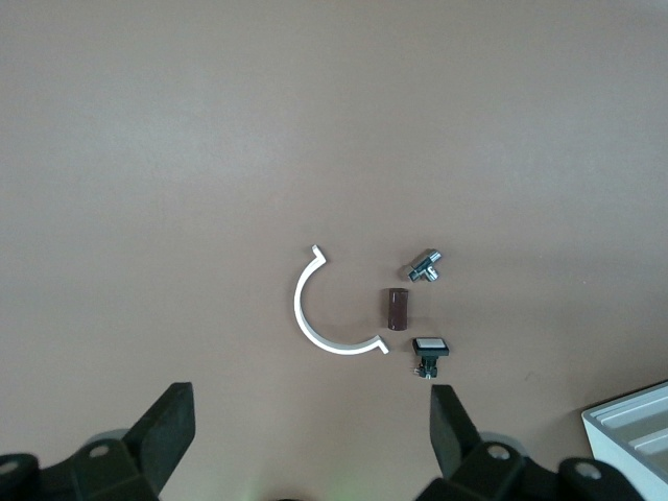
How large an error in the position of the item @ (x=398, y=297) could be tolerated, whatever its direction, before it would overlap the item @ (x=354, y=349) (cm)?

1.9 centimetres

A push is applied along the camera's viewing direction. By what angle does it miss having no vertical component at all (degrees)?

82°

